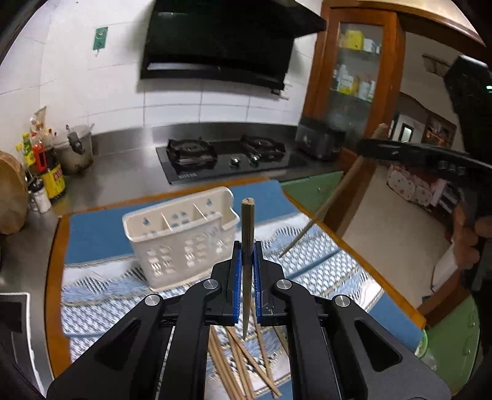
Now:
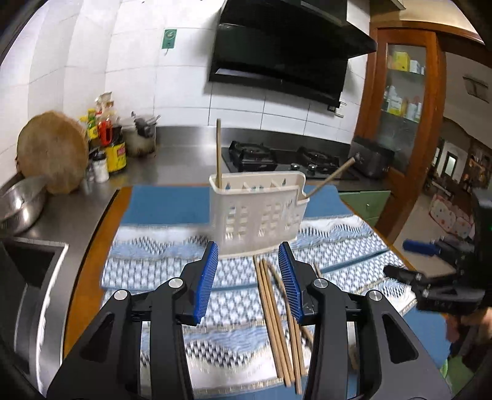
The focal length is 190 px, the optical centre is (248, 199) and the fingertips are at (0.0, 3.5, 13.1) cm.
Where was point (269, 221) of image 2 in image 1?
[195, 251]
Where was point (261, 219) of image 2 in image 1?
[186, 253]
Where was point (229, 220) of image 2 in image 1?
[153, 260]
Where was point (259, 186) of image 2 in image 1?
[180, 214]
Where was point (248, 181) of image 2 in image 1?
[168, 212]
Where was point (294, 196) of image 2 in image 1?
[217, 223]
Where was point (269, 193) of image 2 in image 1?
[184, 231]
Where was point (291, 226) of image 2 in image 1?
[223, 248]
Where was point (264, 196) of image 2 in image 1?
[180, 234]
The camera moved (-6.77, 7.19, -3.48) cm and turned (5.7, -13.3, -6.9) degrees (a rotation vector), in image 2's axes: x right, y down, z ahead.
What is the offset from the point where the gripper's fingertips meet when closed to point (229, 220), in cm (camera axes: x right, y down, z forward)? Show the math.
In image 1: (153, 260)
Lens distortion: too large to triangulate
Estimated depth ≈ 30.6 cm
Right of the camera = (x - centre x) · depth / focal length = (229 - 248) · 30.6 / 190 = -3.1 cm
Down from the camera = (y - centre y) · depth / focal length = (220 - 199) · 30.6 / 190 = 3.4 cm
Offset = (right, down, depth) - fingertips = (-3.1, 3.4, 30.6) - (0.0, 3.5, 13.1) = (-3.1, -0.1, 17.5) cm
If I closed now, would that point be between the fingertips? no
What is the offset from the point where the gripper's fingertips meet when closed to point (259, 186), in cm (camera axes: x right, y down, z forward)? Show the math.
In image 1: (180, 214)
Lens distortion: small
With the camera's turn undone = (180, 214) rotated by (-5.7, 13.3, 6.9) degrees = (224, 227)
Shift in y = 227 - 186 = 41 px
Pixels from centre = 227 - 199 = 28 px
Depth = (focal length · move down - pixels from centre · move ahead) / shift = (190 · 7.19 - 28 · (-3.48)) / 41 = (1366.1 - (-97.44)) / 41 = 1463.54 / 41 = 35.7 cm
Right of the camera = (x - centre x) · depth / focal length = (259 - 248) · 35.7 / 190 = 2.1 cm
Down from the camera = (y - centre y) · depth / focal length = (186 - 199) · 35.7 / 190 = -2.4 cm
Offset = (right, down, depth) - fingertips = (2.1, -2.4, 35.7) - (0.0, 3.5, 13.1) = (2.1, -5.9, 22.6) cm
If I closed now, would that point be between the fingertips? no
